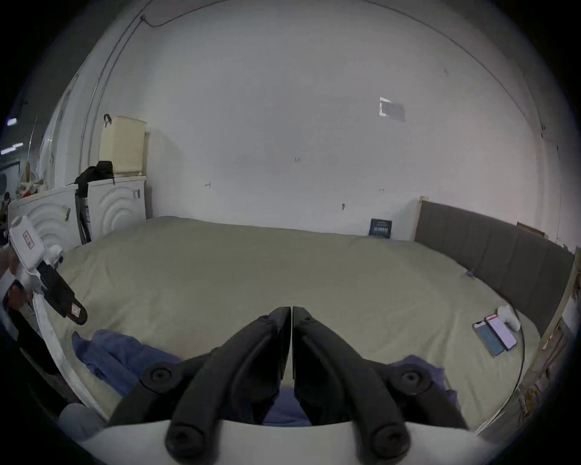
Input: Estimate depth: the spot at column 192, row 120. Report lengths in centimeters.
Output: 100.3
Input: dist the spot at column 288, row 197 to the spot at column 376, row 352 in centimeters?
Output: 101.0
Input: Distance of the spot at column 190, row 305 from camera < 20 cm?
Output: No
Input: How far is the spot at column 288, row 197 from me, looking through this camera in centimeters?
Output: 113.0
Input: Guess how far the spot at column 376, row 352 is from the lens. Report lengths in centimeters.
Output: 25.8
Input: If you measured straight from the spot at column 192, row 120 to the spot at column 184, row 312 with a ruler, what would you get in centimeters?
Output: 135.3
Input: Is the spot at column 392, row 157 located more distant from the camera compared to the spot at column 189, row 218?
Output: No
